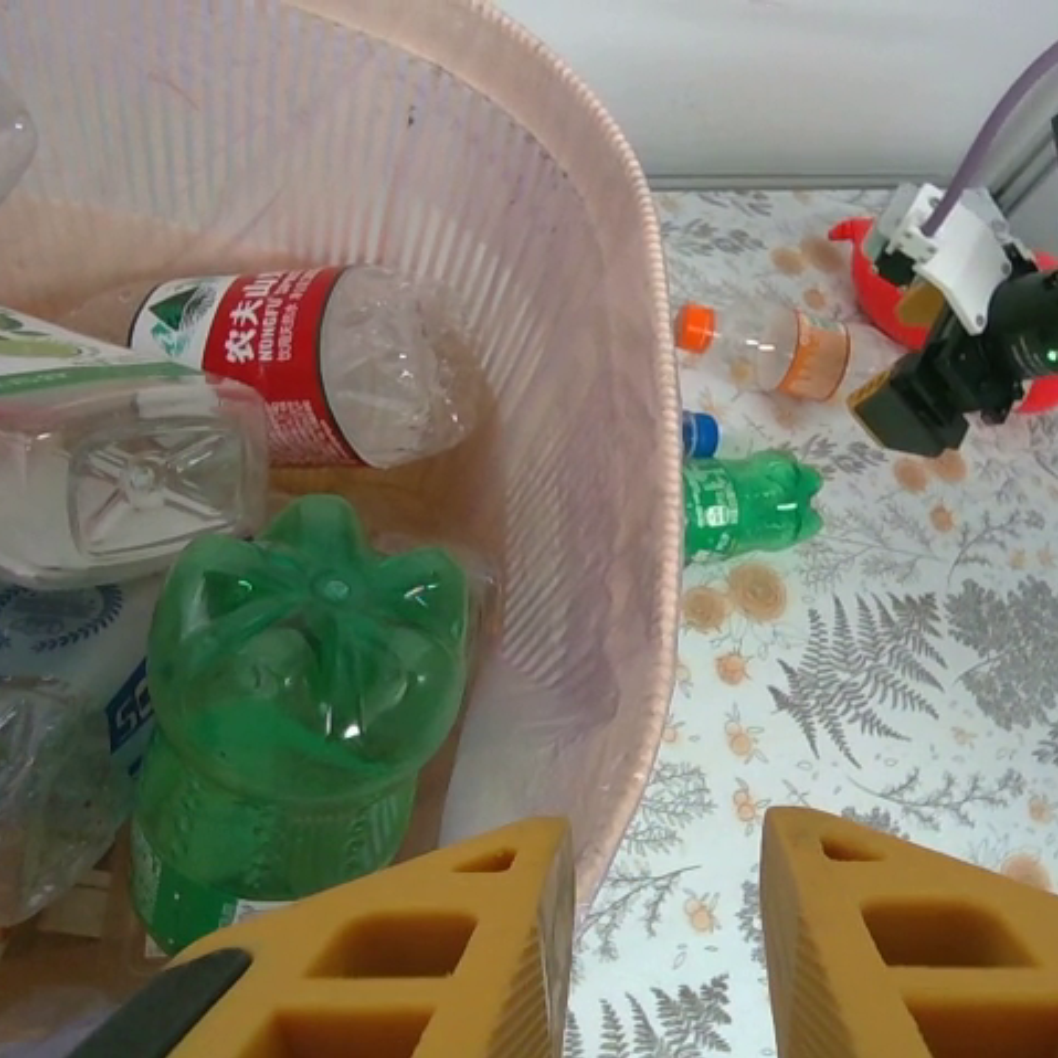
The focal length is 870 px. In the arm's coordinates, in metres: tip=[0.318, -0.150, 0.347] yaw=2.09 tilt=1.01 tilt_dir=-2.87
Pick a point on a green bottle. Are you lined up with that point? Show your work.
Green bottle: pixel (310, 652)
Where the gripper would land, going straight down: (381, 980)
Offset right in the picture: about -0.042 m
Offset up in the picture: about 0.043 m
Picture right, in the arm's axes = (cos(yaw), sin(yaw)) = (cos(2.09), sin(2.09)) = (-0.496, 0.868)
Picture up, in the arm's axes = (-sin(yaw), cos(yaw)) = (-0.868, -0.496)
Move = offset right * picture right + offset up * picture up = -0.042 * (-0.496, 0.868) + 0.043 * (-0.868, -0.496) = (-0.016, -0.058) m
Target = tip + move = (0.318, -0.150) + (-0.016, -0.058) = (0.302, -0.208) m
Length of the move = sqrt((-0.016)^2 + (-0.058)^2) = 0.060 m
Lined up (within 0.02 m)? 0.060 >= 0.02, so no
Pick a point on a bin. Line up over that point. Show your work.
Bin: pixel (221, 133)
Where the gripper would land, going straight down: (381, 980)
Offset right in the picture: about -0.097 m
Offset up in the picture: about 0.211 m
Picture right, in the arm's axes = (cos(yaw), sin(yaw)) = (cos(2.09), sin(2.09)) = (-0.496, 0.868)
Picture up, in the arm's axes = (-sin(yaw), cos(yaw)) = (-0.868, -0.496)
Move = offset right * picture right + offset up * picture up = -0.097 * (-0.496, 0.868) + 0.211 * (-0.868, -0.496) = (-0.135, -0.189) m
Target = tip + move = (0.318, -0.150) + (-0.135, -0.189) = (0.183, -0.339) m
Length of the move = sqrt((-0.135)^2 + (-0.189)^2) = 0.232 m
Lined up already (within 0.02 m)? 0.232 >= 0.02, so no
